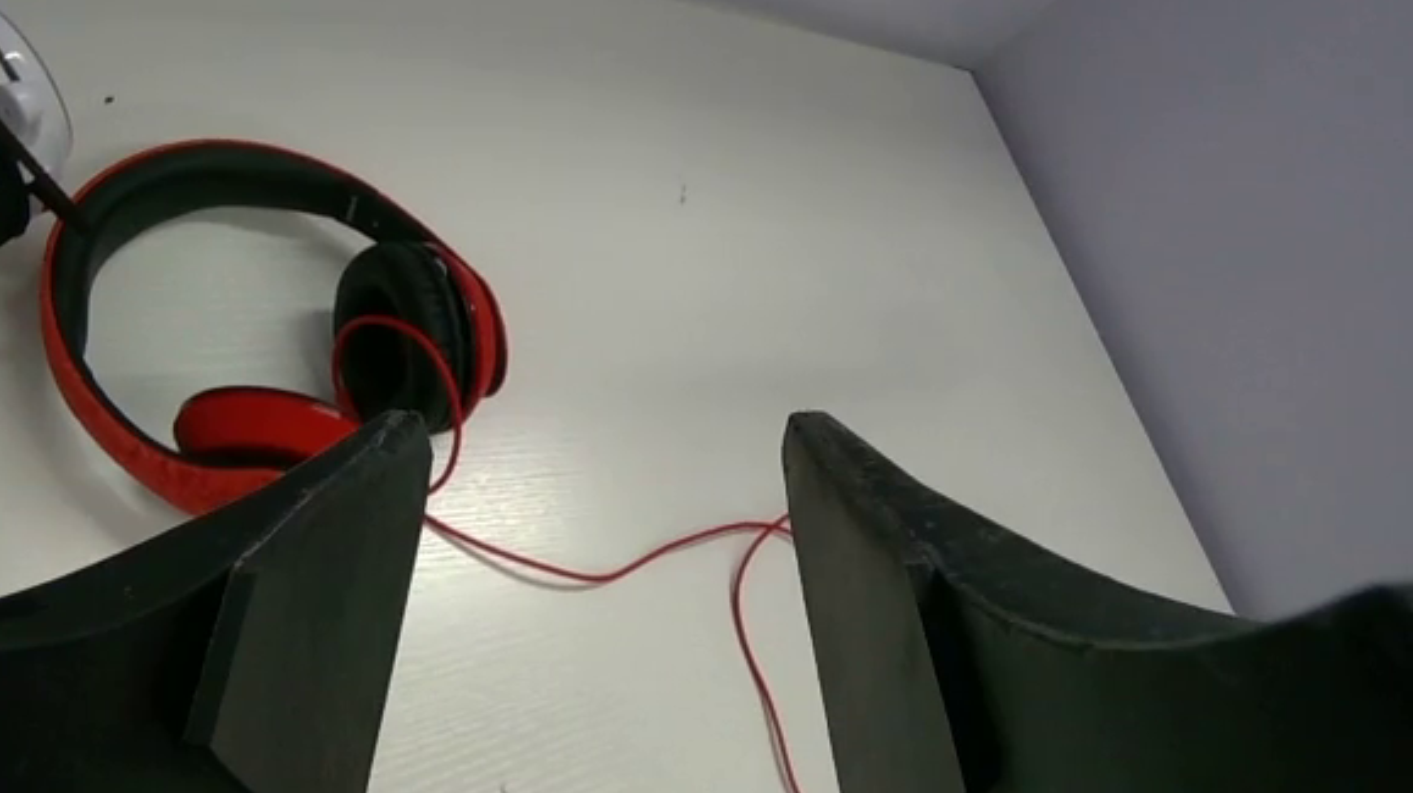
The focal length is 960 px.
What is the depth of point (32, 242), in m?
0.402
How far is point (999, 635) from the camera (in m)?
0.064
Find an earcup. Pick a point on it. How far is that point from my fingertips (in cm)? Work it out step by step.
Where the fingertips would meet: at (601, 427), depth ≈ 14.9 cm
Earcup: at (228, 425), depth ≈ 34.4 cm
Forward = object depth − fingertip depth = 34.4 − 14.9 = 19.5 cm
Right of the fingertips ≈ -14.3 cm
Down from the fingertips ≈ 2.1 cm
Distance = √(forward² + right² + down²) = √(19.5² + (-14.3)² + 2.1²) = 24.3 cm
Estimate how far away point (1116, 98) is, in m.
0.877
